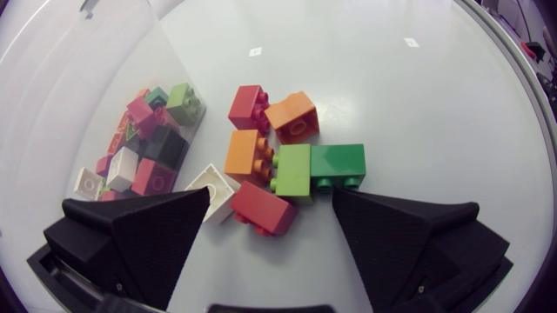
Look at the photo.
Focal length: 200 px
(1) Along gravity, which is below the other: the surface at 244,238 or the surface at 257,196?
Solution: the surface at 244,238
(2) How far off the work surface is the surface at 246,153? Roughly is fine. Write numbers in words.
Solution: three centimetres
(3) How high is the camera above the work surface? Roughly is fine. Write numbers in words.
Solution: fourteen centimetres
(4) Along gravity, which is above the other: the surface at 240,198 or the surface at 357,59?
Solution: the surface at 240,198
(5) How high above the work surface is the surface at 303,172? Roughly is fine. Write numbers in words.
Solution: three centimetres
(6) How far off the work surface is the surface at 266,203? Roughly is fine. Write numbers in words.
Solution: three centimetres
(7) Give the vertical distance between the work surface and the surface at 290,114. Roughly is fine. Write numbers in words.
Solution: three centimetres
